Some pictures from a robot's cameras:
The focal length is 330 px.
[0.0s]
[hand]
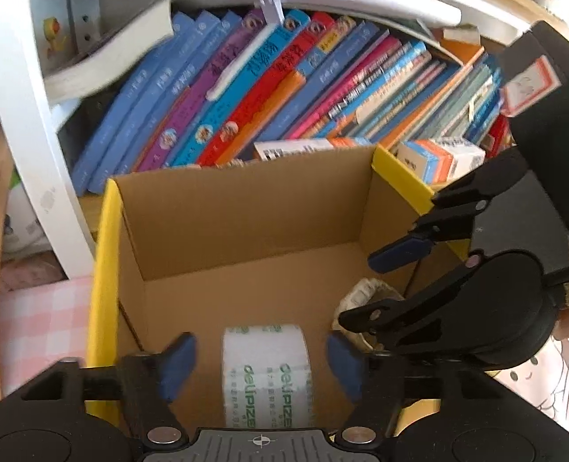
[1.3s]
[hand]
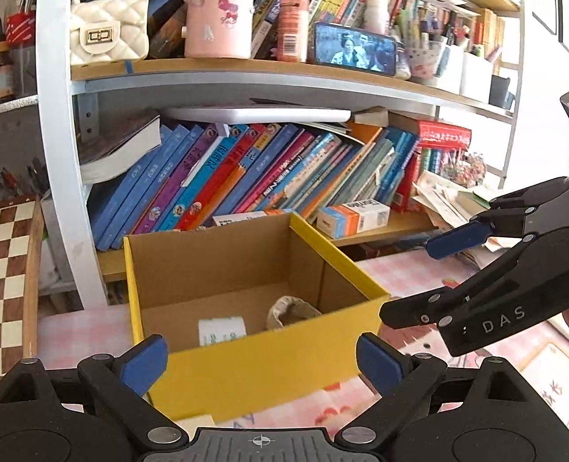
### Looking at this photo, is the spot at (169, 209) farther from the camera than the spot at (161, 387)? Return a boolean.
True

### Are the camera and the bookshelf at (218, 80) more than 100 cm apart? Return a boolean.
False

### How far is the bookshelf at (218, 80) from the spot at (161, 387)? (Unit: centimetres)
44.7 cm

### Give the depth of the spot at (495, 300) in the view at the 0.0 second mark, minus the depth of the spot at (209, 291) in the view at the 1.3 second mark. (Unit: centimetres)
-35.9 cm

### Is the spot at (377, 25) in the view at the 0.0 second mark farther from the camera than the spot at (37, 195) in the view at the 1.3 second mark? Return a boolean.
False

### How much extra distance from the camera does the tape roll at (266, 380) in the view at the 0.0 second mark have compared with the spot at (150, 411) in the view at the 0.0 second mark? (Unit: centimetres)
7.2 cm

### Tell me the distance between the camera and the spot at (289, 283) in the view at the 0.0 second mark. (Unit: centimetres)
31.0 cm

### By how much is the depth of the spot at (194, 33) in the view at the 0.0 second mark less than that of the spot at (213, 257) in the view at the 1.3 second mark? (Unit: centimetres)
16.2 cm

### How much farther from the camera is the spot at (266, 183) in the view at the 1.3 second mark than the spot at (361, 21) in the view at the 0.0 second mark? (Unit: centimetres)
23.7 cm

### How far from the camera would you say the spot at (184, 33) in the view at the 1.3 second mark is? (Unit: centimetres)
35.5 cm

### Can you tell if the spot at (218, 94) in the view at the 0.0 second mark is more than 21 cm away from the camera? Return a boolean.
True

